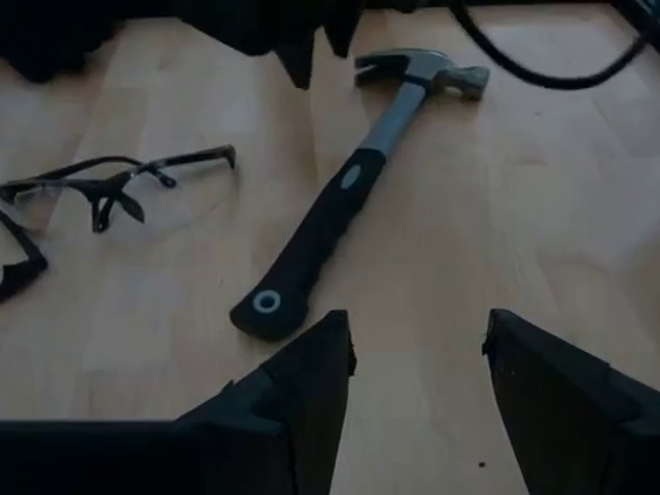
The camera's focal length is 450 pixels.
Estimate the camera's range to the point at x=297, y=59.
roughly 29.6 cm

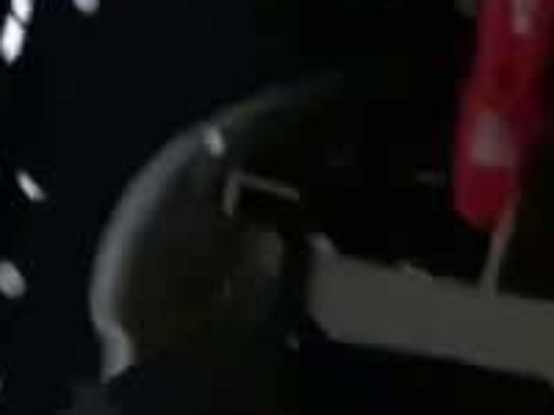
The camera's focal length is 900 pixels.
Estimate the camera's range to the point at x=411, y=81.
roughly 31.1 cm

